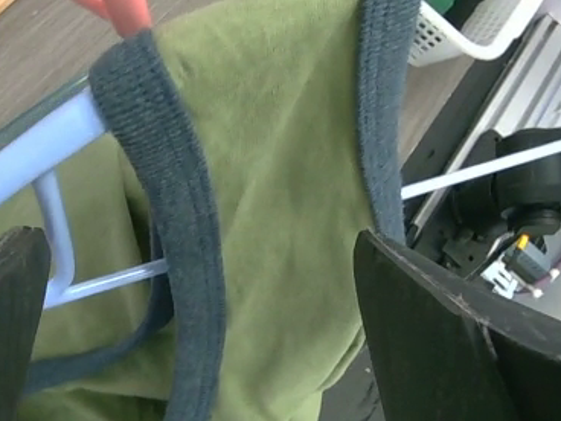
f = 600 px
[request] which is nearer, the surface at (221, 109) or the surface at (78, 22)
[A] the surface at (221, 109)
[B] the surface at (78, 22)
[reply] [A] the surface at (221, 109)
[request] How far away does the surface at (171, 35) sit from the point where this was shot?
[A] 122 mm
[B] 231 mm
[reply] [A] 122 mm
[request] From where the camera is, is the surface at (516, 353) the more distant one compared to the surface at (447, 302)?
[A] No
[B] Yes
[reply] [A] No
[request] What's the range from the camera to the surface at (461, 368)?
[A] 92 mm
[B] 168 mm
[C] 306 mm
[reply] [A] 92 mm
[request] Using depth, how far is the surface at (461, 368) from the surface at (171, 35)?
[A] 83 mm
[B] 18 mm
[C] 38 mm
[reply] [A] 83 mm
